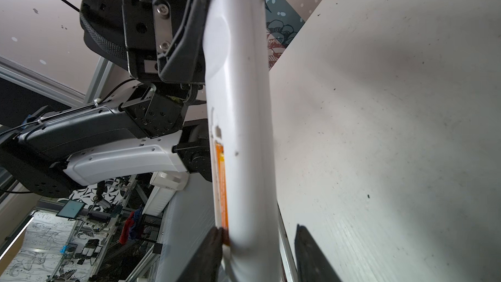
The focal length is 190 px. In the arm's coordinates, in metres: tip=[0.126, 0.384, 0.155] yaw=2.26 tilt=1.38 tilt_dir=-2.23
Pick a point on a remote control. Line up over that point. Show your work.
Remote control: at (241, 110)
Going straight down, the gripper lands at: (256, 234)
Gap right in the image ≈ 0.039 m (as if seen from straight overhead; perspective puts the point's pixel left of the landing spot)
Gap up in the image ≈ 0.024 m
Image right, in the arm's axes = (cos(yaw), sin(yaw)) = (cos(2.26), sin(2.26)) = (-0.636, 0.772)
Image up, in the arm's axes = (-sin(yaw), cos(yaw)) = (-0.772, -0.636)
Move = gap right × image right + gap up × image up = 0.039 × (-0.636, 0.772) + 0.024 × (-0.772, -0.636) = (-0.043, 0.015) m
Target = tip + move = (0.126, 0.384) + (-0.043, 0.015) = (0.083, 0.399) m
Distance to move = √((-0.043)² + 0.015²) = 0.046 m
Already lined up (within 0.02 m)? 0.046 ≥ 0.02, so no
